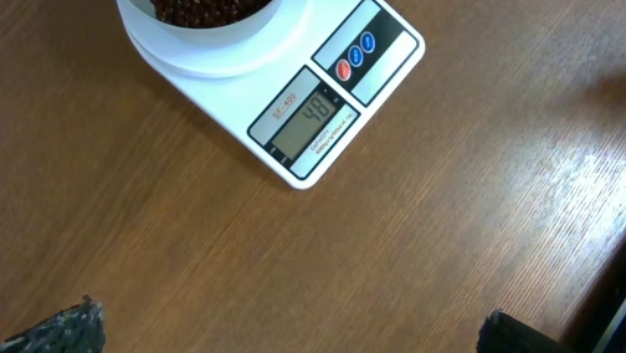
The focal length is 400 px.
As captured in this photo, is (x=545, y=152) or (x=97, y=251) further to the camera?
(x=545, y=152)

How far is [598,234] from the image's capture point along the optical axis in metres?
0.32

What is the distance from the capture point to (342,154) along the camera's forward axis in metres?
0.31

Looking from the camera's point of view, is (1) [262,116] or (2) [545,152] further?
(2) [545,152]

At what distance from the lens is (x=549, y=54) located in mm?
338

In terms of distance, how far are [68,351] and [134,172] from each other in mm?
245

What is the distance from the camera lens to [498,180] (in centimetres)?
31.9

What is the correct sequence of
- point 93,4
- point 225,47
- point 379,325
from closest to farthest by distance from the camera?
1. point 225,47
2. point 379,325
3. point 93,4

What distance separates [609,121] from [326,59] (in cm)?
23.4

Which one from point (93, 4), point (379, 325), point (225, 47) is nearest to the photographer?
point (225, 47)

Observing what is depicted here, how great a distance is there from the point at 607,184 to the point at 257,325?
0.962 ft

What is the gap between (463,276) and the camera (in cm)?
30.6

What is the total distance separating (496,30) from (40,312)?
0.42 metres

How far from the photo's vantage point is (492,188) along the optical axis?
1.042ft

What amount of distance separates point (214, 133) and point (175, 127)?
30 mm

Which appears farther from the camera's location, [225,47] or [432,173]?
[432,173]

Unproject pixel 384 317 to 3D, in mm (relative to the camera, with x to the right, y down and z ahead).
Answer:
(53, 105, 298)

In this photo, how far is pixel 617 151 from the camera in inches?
12.93

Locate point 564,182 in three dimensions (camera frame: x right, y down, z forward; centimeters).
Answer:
(19.7, 0.5, 32.2)

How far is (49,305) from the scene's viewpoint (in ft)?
0.94

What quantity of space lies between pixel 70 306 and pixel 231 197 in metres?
0.14

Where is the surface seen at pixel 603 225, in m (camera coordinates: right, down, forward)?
(0.226, 0.038, 0.319)

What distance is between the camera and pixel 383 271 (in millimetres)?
303
